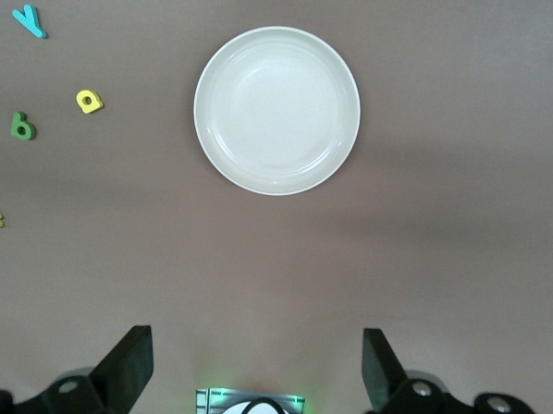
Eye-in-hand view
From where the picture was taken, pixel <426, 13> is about 15.7in away.
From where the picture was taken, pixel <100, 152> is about 18.6in away.
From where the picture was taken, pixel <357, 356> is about 23.6in away.
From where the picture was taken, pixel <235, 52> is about 16.1in away.
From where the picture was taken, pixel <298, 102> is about 17.3in away.
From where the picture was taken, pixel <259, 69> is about 16.7in away.
